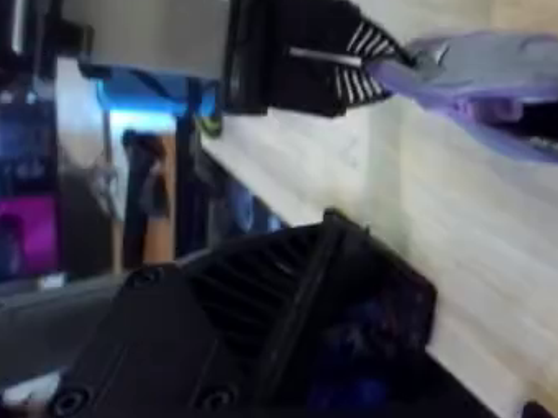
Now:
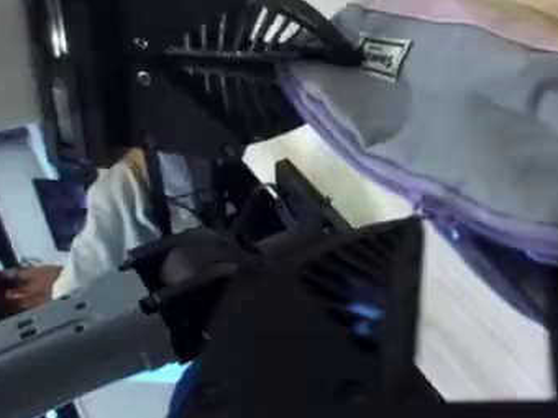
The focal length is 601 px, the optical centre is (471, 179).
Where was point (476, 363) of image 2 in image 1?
[486, 328]
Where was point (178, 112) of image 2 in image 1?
[301, 82]
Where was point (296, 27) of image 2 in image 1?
[378, 37]
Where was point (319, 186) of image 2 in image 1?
[360, 220]
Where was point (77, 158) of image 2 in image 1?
[236, 104]
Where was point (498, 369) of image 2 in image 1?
[503, 325]
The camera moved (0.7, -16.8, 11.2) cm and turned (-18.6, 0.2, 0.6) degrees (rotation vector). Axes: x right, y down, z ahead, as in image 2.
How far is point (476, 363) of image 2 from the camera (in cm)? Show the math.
Same point in image 1: (486, 328)
Lens distortion: small
With the camera's turn undone = (486, 328) rotated by (18.6, -0.2, -0.6) degrees = (484, 130)
Parallax in y = 130 − 363 = -233 px
Pixels from centre = 130 − 179 = -49 px
Depth = (focal length × move down − pixels from centre × move ahead) ÷ parallax = (601 × (-16.8) − (-49) × 11.2) ÷ (-233) = (-10096.8 − (-548.8)) ÷ (-233) = -9548 ÷ (-233) = 41.0 cm
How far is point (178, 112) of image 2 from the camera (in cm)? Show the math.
Same point in image 1: (301, 82)
Lens distortion: small
With the camera's turn undone = (301, 82) rotated by (18.6, -0.2, -0.6) degrees = (277, -136)
Parallax in y = -136 − 112 = -248 px
Pixels from centre = -136 − 179 = -315 px
Depth = (focal length × move down − pixels from centre × move ahead) ÷ parallax = (601 × (-16.8) − (-315) × 11.2) ÷ (-248) = (-10096.8 − (-3528)) ÷ (-248) = -6568.8 ÷ (-248) = 26.5 cm
